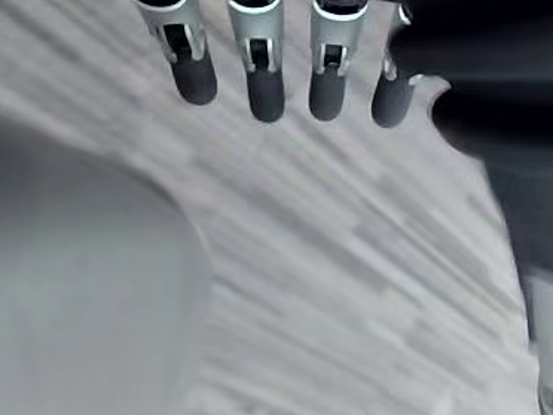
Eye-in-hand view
> how far away is pixel column 256, row 274 from pixel column 269, row 94
[centimetres] Answer in a sentence.
Going straight from pixel column 269, row 94 to pixel column 256, row 274 covers 62.3 centimetres.
> Tell me the distance from the camera to pixel column 463, row 271. [centimetres] Answer in a sentence.
The estimated depth of pixel column 463, row 271 from the camera is 98.6 centimetres.
> How far is pixel column 353, row 246 from pixel column 311, row 327 (centimetres)? Answer in a sentence.
Between pixel column 353, row 246 and pixel column 311, row 327, the distance is 17.3 centimetres.
> If I'm looking through this camera, how far away is pixel column 532, row 48 (centimetres)? Answer in a sentence.
In camera coordinates, pixel column 532, row 48 has a depth of 6.3 centimetres.
> Which is at a greater distance from the camera, pixel column 269, row 94 or pixel column 353, row 246? Answer in a sentence.
In terms of distance to the camera, between pixel column 269, row 94 and pixel column 353, row 246 the larger belongs to pixel column 353, row 246.
> Please report the distance between the lens and pixel column 308, row 197. [centimetres] Answer in a sentence.
Seen from the camera, pixel column 308, row 197 lies at a depth of 77.4 centimetres.
> Not the pixel distance, the real one: how far is pixel column 308, row 197 from pixel column 463, row 271 (centimetres)? Answer in a sentence.
A string stretched from pixel column 308, row 197 to pixel column 463, row 271 would measure 45.1 centimetres.
